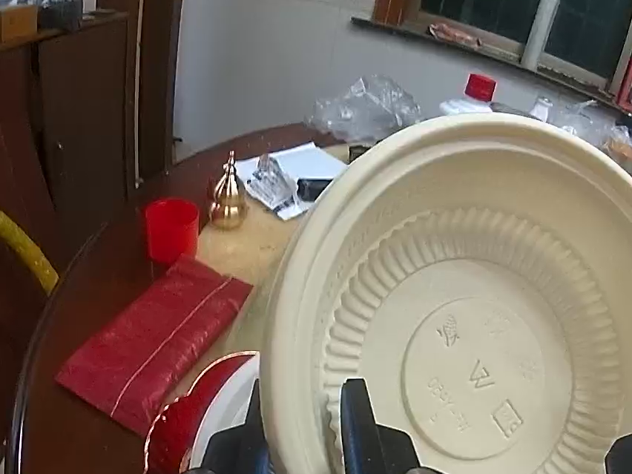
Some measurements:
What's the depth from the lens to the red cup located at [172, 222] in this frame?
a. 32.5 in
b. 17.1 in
b.

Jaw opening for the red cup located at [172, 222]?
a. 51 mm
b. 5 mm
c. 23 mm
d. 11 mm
a.

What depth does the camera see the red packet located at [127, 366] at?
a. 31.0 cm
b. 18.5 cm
a.

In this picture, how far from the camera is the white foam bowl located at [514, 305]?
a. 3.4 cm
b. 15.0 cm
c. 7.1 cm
b.

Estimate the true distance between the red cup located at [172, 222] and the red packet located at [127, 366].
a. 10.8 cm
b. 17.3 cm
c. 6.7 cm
b.

